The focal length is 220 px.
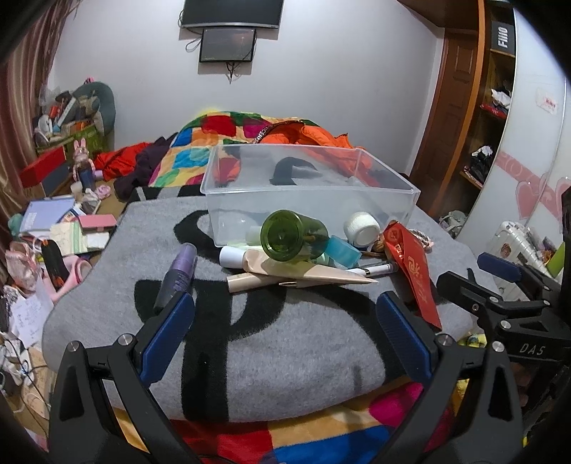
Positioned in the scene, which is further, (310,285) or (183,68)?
(183,68)

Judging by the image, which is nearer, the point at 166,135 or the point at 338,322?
the point at 338,322

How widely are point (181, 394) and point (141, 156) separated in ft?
3.32

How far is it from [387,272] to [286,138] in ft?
1.82

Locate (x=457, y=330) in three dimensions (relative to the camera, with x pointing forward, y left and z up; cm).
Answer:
(16.3, -18.3, -10.7)

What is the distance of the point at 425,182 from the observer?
2.03 m

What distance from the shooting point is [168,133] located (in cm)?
152.8

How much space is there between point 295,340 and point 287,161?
28.0cm

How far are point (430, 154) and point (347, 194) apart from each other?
2.38m

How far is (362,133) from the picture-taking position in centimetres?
194.6

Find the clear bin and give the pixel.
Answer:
(307,188)

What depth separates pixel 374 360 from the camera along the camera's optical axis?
0.466ft

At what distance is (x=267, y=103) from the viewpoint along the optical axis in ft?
5.23

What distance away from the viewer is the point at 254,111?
5.319ft

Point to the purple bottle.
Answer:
(176,276)

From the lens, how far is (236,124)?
0.87 metres

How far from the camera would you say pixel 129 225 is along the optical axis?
0.820 ft

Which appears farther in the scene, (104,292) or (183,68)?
(183,68)

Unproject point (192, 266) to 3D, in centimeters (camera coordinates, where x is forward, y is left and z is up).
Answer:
(19.9, 9.1, -3.5)
